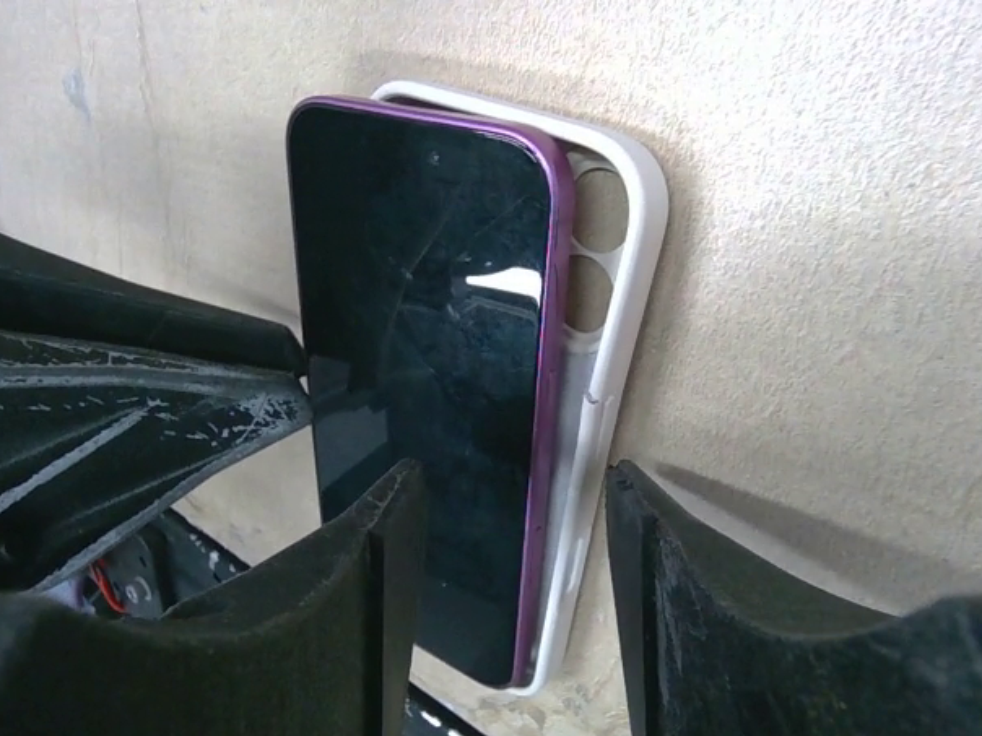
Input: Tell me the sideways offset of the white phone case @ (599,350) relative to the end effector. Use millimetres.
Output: Close to 17 millimetres right.
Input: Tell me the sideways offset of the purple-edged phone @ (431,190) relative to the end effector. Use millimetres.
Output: Close to 16 millimetres left.
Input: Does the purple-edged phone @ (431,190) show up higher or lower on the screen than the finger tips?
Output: In the photo, the purple-edged phone @ (431,190) appears higher than the finger tips.
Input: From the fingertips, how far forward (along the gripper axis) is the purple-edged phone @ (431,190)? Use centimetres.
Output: About 3.7 centimetres.
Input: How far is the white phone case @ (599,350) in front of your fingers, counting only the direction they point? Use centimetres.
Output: Around 1.4 centimetres forward.
